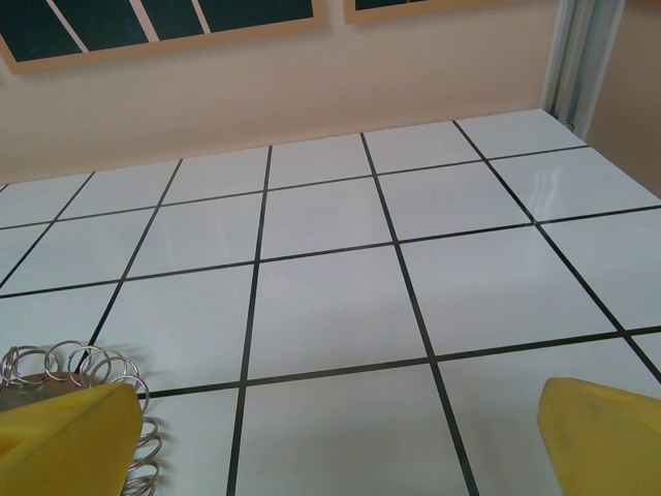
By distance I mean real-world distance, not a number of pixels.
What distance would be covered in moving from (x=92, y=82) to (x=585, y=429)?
0.511 m

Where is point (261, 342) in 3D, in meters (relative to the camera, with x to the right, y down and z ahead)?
(-0.039, 0.052, 0.235)

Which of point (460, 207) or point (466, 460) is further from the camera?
point (460, 207)

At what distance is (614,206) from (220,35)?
0.387 m

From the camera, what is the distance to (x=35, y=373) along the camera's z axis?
0.237m

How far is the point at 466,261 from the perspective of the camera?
266 millimetres

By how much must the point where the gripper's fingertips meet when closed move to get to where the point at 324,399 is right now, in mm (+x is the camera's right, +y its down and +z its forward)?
(-5, 38, 109)

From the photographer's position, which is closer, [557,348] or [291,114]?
[557,348]

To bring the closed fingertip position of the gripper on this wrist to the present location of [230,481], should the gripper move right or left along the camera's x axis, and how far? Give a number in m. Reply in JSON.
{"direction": "left", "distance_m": 0.045}

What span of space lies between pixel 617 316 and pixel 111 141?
0.505 metres

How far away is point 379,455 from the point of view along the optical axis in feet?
0.583

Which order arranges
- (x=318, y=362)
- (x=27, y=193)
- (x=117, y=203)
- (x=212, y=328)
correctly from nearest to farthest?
1. (x=318, y=362)
2. (x=212, y=328)
3. (x=117, y=203)
4. (x=27, y=193)

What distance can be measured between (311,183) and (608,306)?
24.4cm

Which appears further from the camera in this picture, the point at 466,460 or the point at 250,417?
the point at 250,417

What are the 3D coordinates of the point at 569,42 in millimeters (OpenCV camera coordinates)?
(252, -220, 424)

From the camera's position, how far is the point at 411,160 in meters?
0.381

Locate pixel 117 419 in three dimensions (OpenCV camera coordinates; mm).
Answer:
(-44, 35, 84)

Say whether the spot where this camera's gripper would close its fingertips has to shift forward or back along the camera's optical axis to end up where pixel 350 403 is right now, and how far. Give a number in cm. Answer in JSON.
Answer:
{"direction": "forward", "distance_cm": 10.6}

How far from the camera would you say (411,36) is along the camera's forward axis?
1.389 feet

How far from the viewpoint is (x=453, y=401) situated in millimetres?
193

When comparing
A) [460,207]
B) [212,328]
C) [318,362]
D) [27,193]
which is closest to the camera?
[318,362]

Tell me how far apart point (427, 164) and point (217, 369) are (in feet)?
0.840

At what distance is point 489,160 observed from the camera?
0.367 m

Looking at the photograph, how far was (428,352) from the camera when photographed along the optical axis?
21.6 cm

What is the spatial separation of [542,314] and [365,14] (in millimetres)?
340

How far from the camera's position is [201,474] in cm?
18.0

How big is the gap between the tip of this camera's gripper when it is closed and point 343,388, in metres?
0.118
